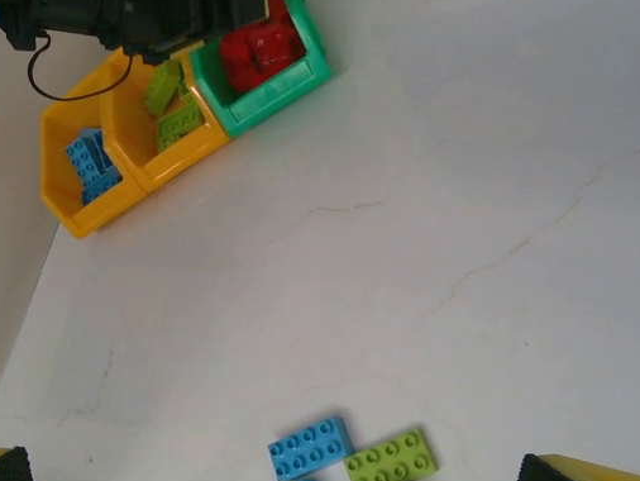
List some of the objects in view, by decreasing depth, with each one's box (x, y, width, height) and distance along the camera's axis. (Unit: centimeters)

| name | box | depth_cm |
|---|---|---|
| yellow plastic bin | [40, 63, 107, 175] | 65.2 |
| blue toy brick | [80, 129, 33, 43] | 63.1 |
| blue toy brick | [66, 137, 36, 50] | 63.0 |
| blue toy brick | [82, 166, 39, 40] | 61.7 |
| green toy brick | [157, 94, 47, 54] | 58.9 |
| yellow plastic bin | [101, 52, 128, 140] | 57.3 |

